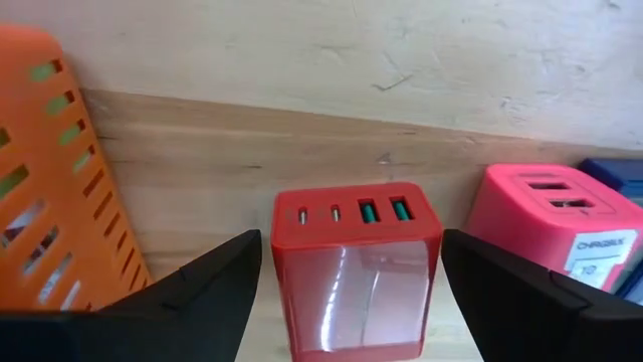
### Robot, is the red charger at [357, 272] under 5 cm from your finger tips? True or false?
True

